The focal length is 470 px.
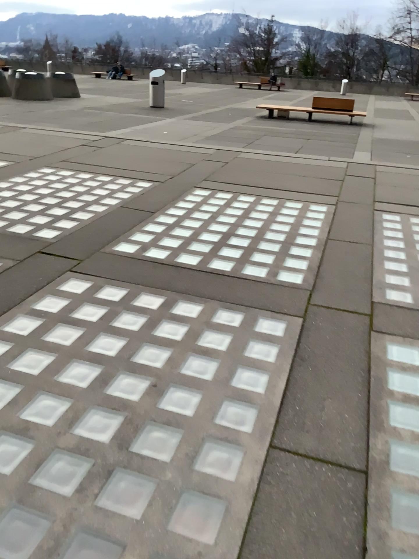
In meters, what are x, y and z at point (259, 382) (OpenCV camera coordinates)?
(0.26, 0.54, 2.33)

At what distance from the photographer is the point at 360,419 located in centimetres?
210

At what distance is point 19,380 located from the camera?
2232 mm

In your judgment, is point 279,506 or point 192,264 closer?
point 279,506

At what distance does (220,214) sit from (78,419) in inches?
117

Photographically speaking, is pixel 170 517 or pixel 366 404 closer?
pixel 170 517

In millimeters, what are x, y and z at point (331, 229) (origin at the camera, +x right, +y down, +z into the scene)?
(1164, -417, 4402)

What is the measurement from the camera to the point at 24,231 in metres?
4.05

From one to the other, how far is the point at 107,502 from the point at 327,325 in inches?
66.6

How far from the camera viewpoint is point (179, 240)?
157 inches

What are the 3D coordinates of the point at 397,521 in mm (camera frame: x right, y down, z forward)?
(666, 878, 1645)

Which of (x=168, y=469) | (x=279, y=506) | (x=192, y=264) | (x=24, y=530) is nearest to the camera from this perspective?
(x=24, y=530)

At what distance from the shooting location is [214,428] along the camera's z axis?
2012mm

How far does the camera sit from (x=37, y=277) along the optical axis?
3.25 m

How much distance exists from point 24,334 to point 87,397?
0.68 metres

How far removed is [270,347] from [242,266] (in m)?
1.08

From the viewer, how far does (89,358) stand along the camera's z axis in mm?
2434

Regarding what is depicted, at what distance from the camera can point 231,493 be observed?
1.71 m

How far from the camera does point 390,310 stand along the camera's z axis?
3025 millimetres

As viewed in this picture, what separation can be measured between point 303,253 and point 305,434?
211 cm

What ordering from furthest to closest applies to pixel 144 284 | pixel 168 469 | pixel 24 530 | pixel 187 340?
pixel 144 284
pixel 187 340
pixel 168 469
pixel 24 530

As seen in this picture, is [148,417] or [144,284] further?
[144,284]

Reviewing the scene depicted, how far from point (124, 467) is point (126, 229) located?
2.66 m
